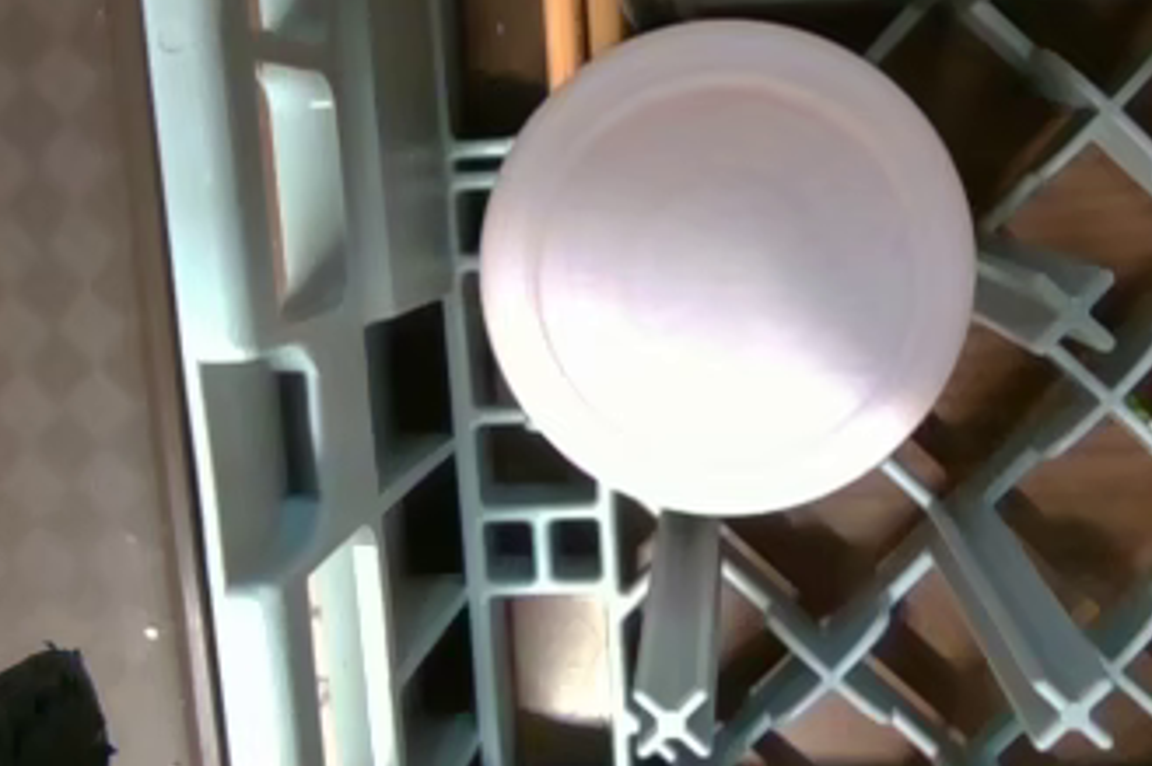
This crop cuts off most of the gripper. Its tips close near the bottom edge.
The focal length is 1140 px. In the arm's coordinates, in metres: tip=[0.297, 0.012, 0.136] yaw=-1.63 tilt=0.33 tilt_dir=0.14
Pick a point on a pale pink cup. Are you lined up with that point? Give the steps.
Pale pink cup: pixel (730, 260)
Spot straight below the gripper: (690, 421)
Error right in the image: about 0.007 m
Error up in the image: about 0.039 m
Image right, in the arm's axes = (cos(yaw), sin(yaw)) = (cos(-1.63), sin(-1.63)) = (-0.059, -0.998)
Image up, in the arm's axes = (-sin(yaw), cos(yaw)) = (0.998, -0.059)
Move = error right * image right + error up * image up = 0.007 * (-0.059, -0.998) + 0.039 * (0.998, -0.059) = (0.039, -0.009) m
Target = tip + move = (0.297, 0.012) + (0.039, -0.009) = (0.336, 0.003) m
Distance to move = sqrt(0.039^2 + (-0.009)^2) = 0.040 m
Lined up (within 0.02 m)? 0.040 >= 0.02, so no
